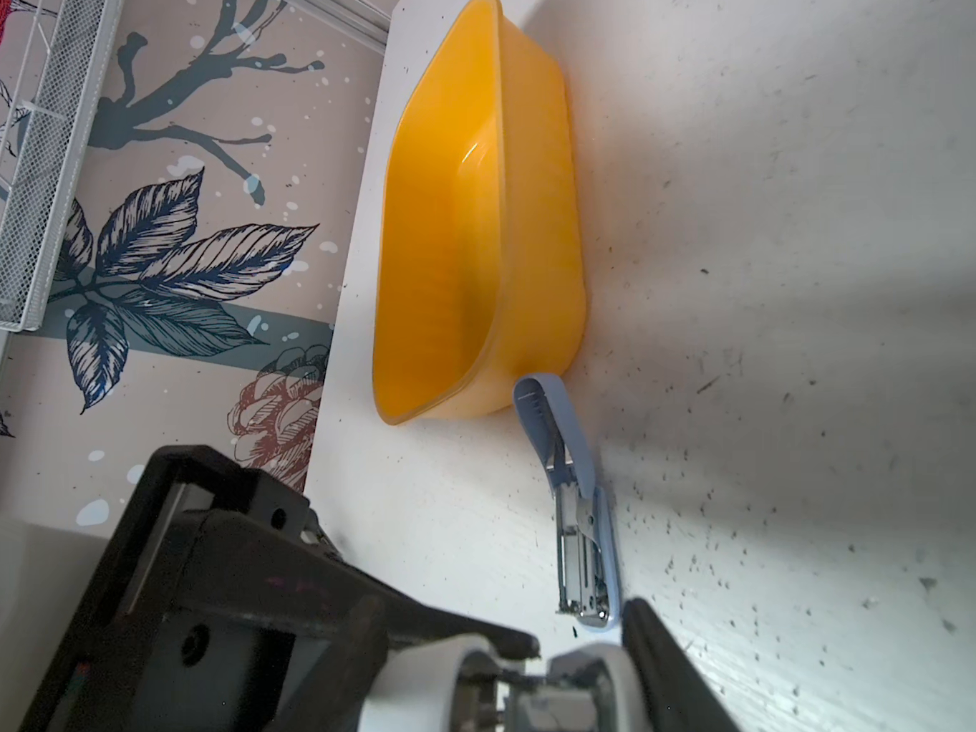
Query: For alignment with the white stapler near x=422, y=712, what lateral step should the arm take (centimetres)? A rough figure will do.
Result: 1 cm to the left.
